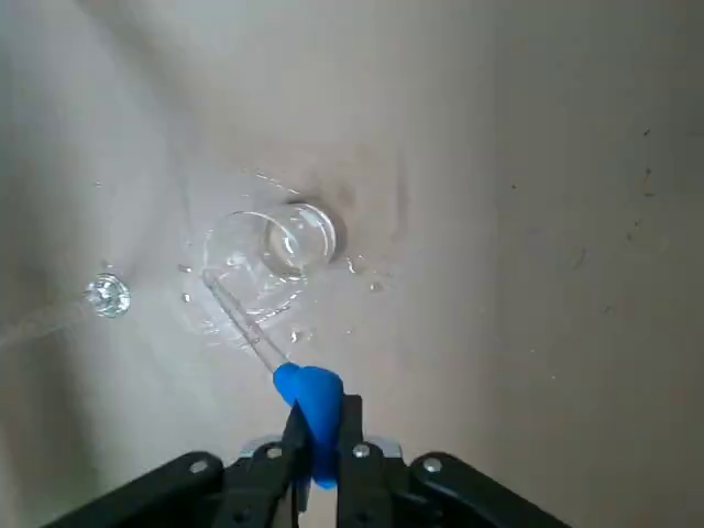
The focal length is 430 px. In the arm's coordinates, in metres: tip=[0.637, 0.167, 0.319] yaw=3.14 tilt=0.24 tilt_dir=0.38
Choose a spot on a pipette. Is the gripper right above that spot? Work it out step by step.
Pipette: pixel (248, 328)
Going straight down, the gripper lands at: (411, 257)
Gap right in the image ≈ -0.198 m
Gap up in the image ≈ -0.094 m
Image right, in the arm's axes = (cos(yaw), sin(yaw)) = (cos(3.14), sin(3.14)) = (-1.000, 0.002)
Image up, in the arm's axes = (-sin(yaw), cos(yaw)) = (-0.002, -1.000)
Move = gap right * image right + gap up * image up = -0.198 * (-1.000, 0.002) + (-0.094) * (-0.002, -1.000) = (0.198, 0.094) m
Goal = tip + move = (0.637, 0.167) + (0.198, 0.094) = (0.835, 0.261) m
Length of the move = sqrt(0.198^2 + 0.094^2) = 0.219 m
Lined up (within 0.02 m)? 0.219 >= 0.02, so no
